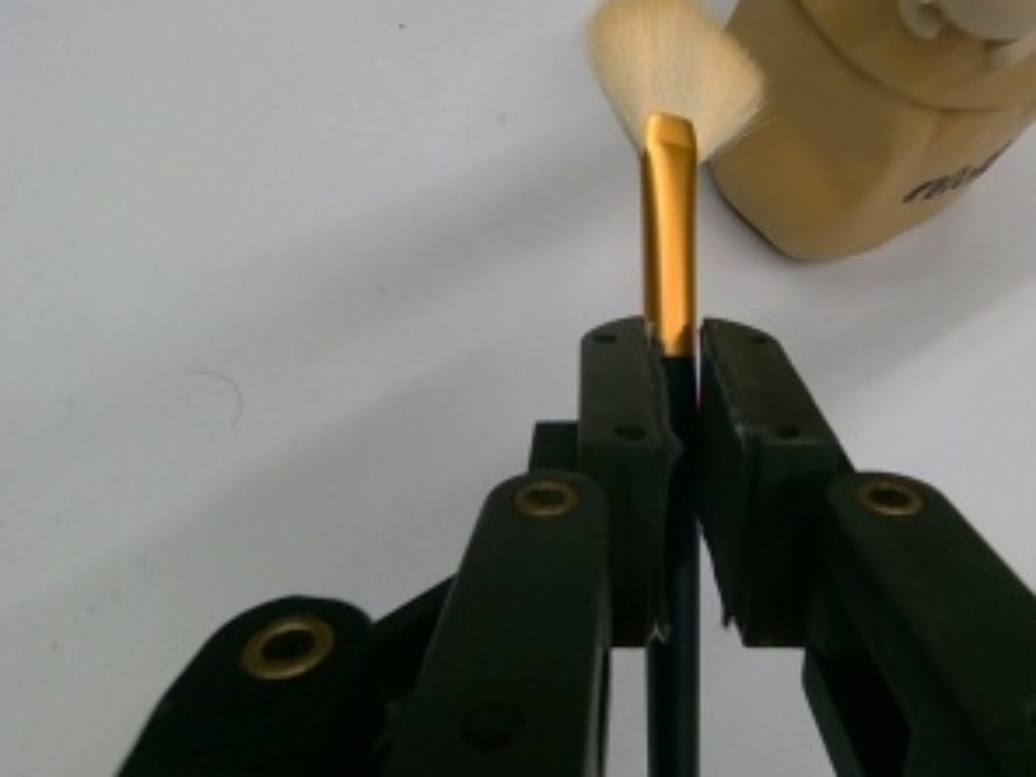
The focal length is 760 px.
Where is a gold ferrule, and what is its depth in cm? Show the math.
Location: (670, 162)
Opposite edges: (670, 117), (670, 355)
Size in pixels = 355 − 117 = 238 px
True size ≈ 3.2 cm
Depth = focal length × true size / size in pixels = 760 × 3.2 / 238 = 10.2 cm
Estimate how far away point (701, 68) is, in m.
0.104
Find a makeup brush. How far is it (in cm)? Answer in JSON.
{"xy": [677, 75], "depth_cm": 10.3}
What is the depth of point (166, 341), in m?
0.169
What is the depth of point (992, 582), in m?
0.063
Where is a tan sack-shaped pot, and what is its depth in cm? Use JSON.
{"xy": [894, 117], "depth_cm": 15.2}
